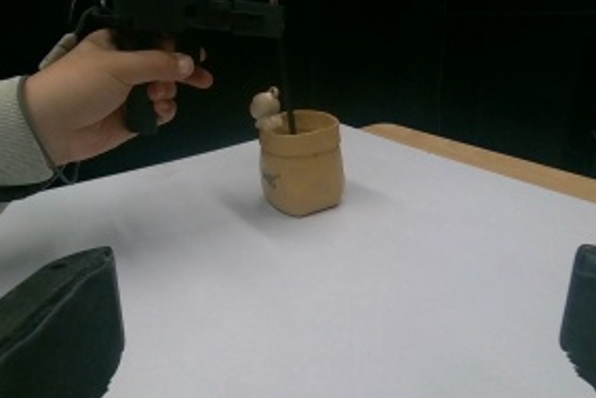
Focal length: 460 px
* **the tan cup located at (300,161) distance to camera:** 39.0 cm.
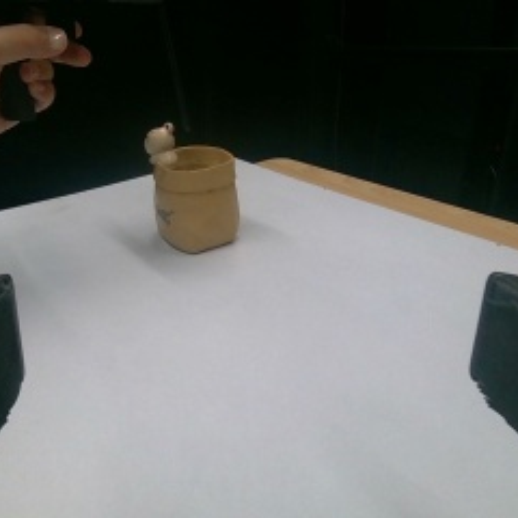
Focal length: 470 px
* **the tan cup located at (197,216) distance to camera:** 40.4 cm.
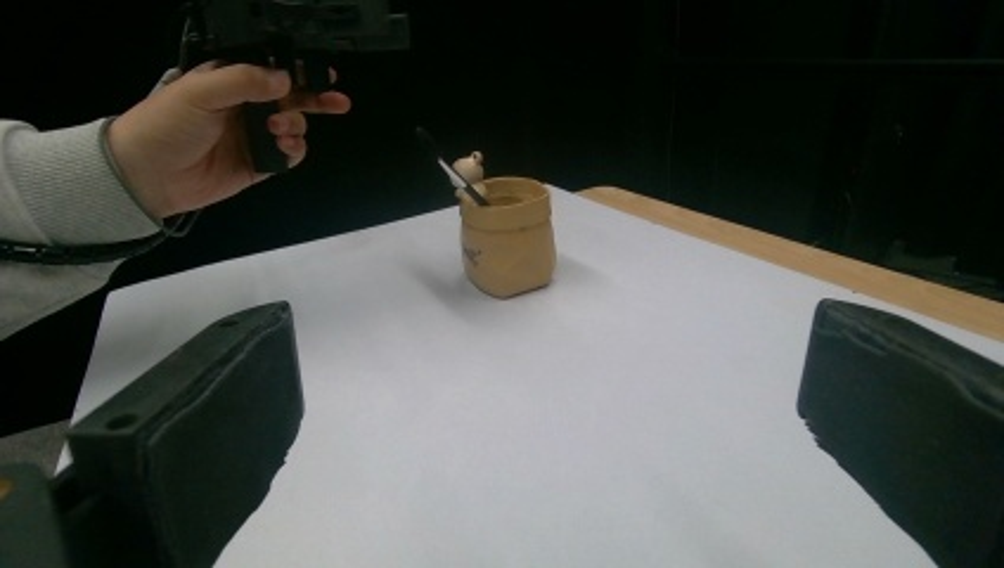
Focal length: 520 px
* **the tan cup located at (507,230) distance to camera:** 38.4 cm.
